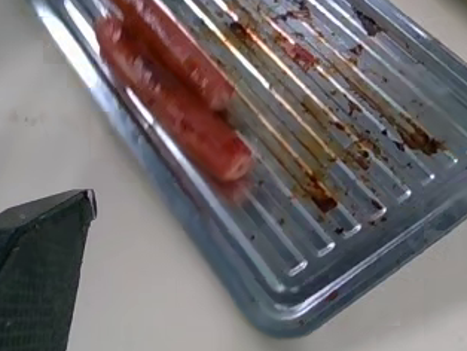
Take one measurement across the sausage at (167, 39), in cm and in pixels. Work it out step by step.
Real size ~ 1.8 cm
Edge pixels: (153, 53), (180, 27)
Apparent size = sqrt((180 - 153)**2 + (53 - 27)**2) = 37 px
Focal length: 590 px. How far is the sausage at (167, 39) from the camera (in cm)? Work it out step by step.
Depth = focal length * real size / apparent size = 590 * 1.8 / 37 = 28.7 cm
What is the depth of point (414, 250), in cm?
22.8
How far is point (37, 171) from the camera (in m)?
0.254
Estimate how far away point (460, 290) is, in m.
0.218
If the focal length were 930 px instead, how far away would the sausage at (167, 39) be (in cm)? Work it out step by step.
Depth = focal length * real size / apparent size = 930 * 1.8 / 37 = 45.2 cm
